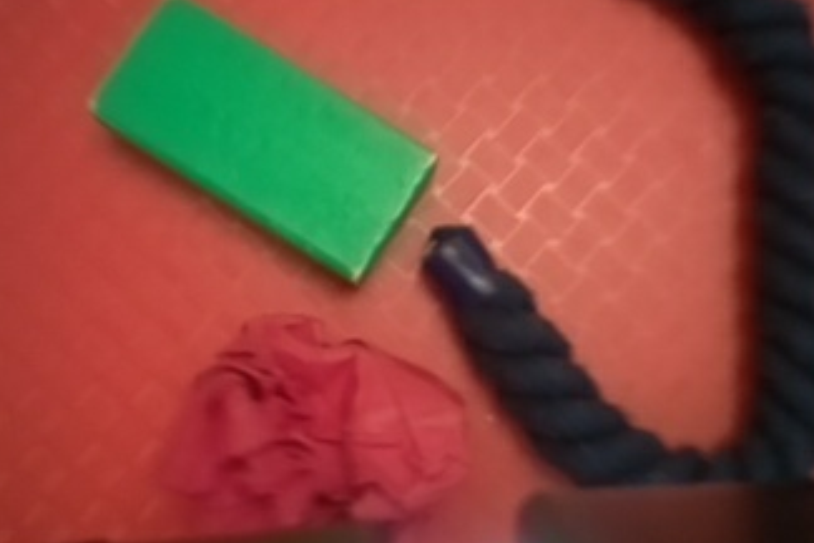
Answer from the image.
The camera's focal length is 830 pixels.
- Report the depth value at the smooth green rectangular block at (217, 106).
(A) 15 cm
(B) 8 cm
- (A)
- With the gripper opened to 1 cm, will the smooth green rectangular block at (217, 106) fit between the fingers?
(A) Yes
(B) No
- (B)
- Checking: how far is the red paper at (312, 428) from the smooth green rectangular block at (217, 106)?
(A) 6 cm
(B) 3 cm
- (A)
- How big is the smooth green rectangular block at (217, 106) along its longest side?
(A) 6 cm
(B) 26 cm
(C) 12 cm
- (A)
- depth of the red paper at (312, 428)
(A) 15 cm
(B) 10 cm
- (A)
